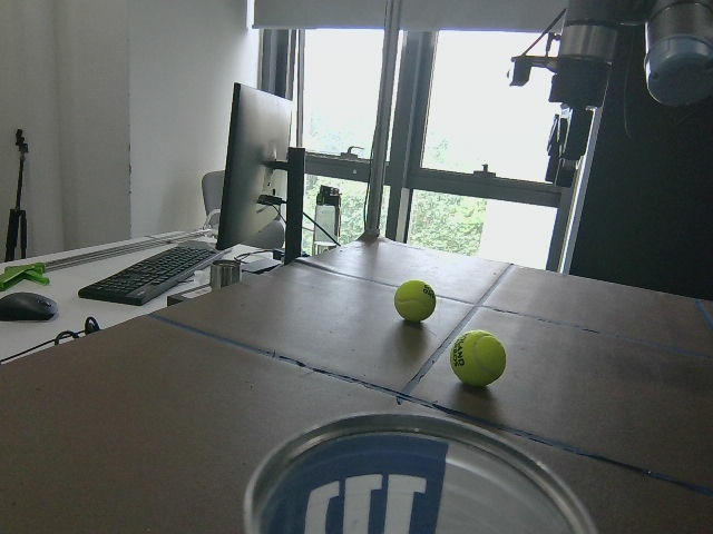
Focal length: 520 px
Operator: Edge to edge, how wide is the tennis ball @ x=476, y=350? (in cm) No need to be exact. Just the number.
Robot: 6
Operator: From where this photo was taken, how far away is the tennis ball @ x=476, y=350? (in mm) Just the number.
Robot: 613
